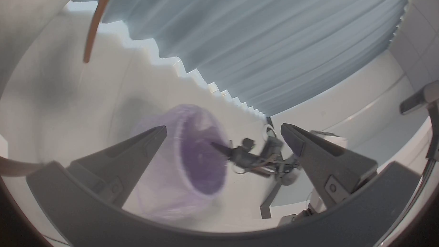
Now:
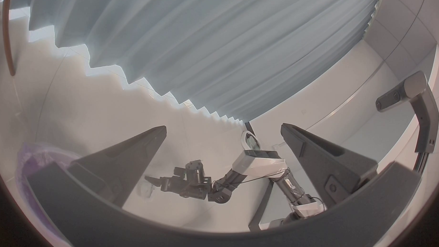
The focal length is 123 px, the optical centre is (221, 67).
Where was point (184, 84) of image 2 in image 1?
[226, 77]
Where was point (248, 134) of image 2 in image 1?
[268, 127]
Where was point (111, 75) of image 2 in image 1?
[171, 64]
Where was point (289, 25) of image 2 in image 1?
[317, 35]
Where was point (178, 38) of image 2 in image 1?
[233, 42]
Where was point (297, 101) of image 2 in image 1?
[318, 102]
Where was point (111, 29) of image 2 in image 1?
[185, 32]
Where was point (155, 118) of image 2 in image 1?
[202, 102]
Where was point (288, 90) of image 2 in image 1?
[310, 90]
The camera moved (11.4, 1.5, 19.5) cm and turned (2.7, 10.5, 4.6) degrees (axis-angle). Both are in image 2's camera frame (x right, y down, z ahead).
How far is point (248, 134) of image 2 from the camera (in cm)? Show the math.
Same point in image 1: (268, 127)
Lens distortion: too large to triangulate
Depth by eye ≈ 174.8 cm
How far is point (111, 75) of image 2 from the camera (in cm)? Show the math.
Same point in image 1: (171, 64)
Lens distortion: too large to triangulate
Depth by eye ≈ 52.1 cm
